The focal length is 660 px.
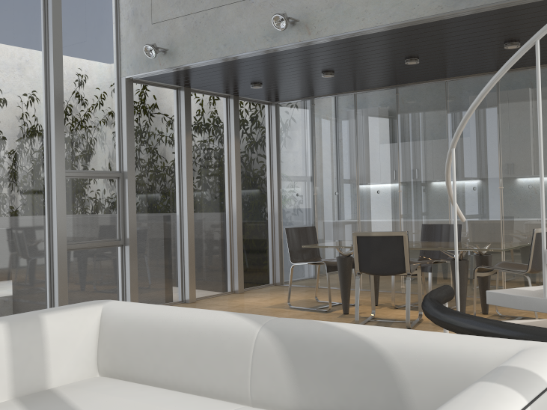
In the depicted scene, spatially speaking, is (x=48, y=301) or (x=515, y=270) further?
(x=48, y=301)

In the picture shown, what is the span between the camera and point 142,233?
312 inches

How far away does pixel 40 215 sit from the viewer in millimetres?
6890

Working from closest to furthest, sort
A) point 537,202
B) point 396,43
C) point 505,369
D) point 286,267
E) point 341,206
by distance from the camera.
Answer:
point 505,369 < point 396,43 < point 537,202 < point 341,206 < point 286,267

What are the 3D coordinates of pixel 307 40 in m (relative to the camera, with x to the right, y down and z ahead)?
(0.31, -1.51, 6.04)

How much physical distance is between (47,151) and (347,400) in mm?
5311

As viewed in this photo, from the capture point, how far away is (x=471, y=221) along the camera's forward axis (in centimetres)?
795

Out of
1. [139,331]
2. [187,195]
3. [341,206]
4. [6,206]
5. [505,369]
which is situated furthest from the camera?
[341,206]

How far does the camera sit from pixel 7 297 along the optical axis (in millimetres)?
6606

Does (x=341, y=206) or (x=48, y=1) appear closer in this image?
(x=48, y=1)

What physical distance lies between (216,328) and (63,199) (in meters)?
4.44

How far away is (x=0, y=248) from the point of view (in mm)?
6558

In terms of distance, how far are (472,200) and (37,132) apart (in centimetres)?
497

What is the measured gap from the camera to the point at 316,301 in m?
8.05

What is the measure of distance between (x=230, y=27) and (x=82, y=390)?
4402mm

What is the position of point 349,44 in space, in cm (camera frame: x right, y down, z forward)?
(72, -152, 620)

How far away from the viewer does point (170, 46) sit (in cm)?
715

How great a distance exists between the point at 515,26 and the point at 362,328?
4011 millimetres

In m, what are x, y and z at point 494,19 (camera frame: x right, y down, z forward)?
(1.84, -1.54, 5.40)

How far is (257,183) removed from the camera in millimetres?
9594

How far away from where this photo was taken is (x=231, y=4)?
660cm

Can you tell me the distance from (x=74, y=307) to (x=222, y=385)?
104cm

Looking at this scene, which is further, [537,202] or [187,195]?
[187,195]
